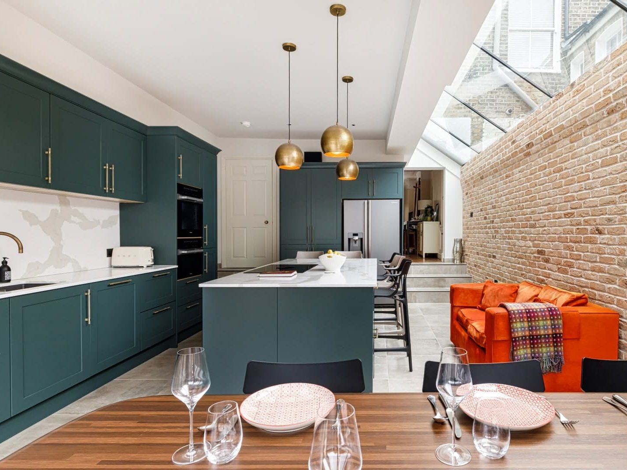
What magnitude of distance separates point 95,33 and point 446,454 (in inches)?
157

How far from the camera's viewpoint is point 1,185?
2.60m

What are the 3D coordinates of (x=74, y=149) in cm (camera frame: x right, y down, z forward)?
(-208, -75, 308)

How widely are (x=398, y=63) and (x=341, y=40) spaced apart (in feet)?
2.39

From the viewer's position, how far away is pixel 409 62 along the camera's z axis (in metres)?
2.99

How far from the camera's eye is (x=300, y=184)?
6284mm

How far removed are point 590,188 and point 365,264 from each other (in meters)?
2.20

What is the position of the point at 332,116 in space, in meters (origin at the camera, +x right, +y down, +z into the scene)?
(0.30, -1.83, 5.42)

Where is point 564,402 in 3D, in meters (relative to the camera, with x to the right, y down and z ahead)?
(0.75, 0.50, 1.04)

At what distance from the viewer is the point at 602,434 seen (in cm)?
87

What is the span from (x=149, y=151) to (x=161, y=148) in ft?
0.50

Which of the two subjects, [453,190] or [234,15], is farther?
[453,190]

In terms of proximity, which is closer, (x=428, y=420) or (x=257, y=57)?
(x=428, y=420)

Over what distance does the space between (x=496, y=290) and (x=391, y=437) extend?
327cm

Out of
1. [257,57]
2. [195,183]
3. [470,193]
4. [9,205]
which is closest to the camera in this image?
[9,205]

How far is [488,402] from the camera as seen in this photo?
1017 mm

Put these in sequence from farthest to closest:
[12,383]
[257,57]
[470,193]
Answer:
[470,193] → [257,57] → [12,383]

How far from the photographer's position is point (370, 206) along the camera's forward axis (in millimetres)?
6197

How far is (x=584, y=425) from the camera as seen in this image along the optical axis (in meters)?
0.91

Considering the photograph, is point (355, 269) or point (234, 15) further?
point (355, 269)

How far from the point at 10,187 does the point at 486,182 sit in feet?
19.9

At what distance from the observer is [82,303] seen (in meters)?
2.86

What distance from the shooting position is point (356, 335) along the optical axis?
252 cm
